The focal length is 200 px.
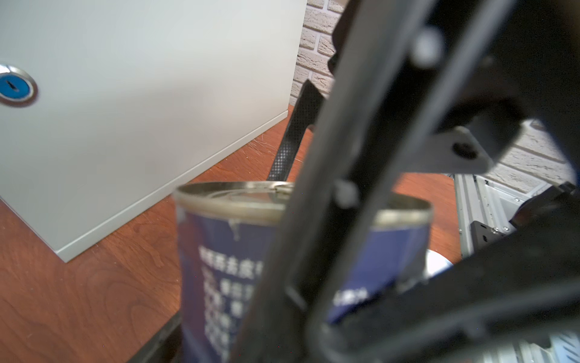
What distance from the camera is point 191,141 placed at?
321 millimetres

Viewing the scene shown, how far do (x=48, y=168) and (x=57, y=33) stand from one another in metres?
0.108

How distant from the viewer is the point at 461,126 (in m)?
0.064

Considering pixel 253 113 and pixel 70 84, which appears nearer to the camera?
pixel 70 84

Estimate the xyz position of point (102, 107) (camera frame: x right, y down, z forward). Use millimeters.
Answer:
(-181, -77, 203)

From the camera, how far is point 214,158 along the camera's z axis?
38.7cm

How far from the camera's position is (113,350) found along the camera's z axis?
190mm

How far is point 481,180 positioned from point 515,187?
0.253ft

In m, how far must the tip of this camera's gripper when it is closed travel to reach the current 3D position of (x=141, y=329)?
0.199

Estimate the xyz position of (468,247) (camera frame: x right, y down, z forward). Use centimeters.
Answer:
(32.9, 9.7, 36.3)

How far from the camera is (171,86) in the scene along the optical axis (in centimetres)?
25.4

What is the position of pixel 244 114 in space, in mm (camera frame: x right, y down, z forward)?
(-82, -142, 413)

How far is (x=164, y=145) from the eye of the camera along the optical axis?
0.283 meters

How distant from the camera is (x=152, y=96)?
240mm

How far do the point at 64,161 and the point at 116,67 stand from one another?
0.097m

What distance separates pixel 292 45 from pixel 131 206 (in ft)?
1.413

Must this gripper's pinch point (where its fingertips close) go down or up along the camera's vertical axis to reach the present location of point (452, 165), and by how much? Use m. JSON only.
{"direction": "up", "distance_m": 0.059}

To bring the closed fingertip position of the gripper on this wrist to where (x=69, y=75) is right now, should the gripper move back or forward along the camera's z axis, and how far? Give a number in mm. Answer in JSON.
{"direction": "forward", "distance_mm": 79}

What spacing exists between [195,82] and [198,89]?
1.1 centimetres

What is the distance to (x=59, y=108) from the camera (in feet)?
0.578

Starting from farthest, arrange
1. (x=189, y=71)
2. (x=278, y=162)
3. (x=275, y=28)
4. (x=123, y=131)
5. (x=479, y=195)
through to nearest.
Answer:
1. (x=479, y=195)
2. (x=275, y=28)
3. (x=189, y=71)
4. (x=123, y=131)
5. (x=278, y=162)

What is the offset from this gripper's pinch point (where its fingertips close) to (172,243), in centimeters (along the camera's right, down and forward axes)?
(-15.0, 1.6, 17.9)

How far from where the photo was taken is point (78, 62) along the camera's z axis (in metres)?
0.174

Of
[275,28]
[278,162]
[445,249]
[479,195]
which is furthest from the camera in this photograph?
[479,195]

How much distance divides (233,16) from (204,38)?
6.1 cm

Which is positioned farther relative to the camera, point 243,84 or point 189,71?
point 243,84

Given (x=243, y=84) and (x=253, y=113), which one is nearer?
(x=243, y=84)
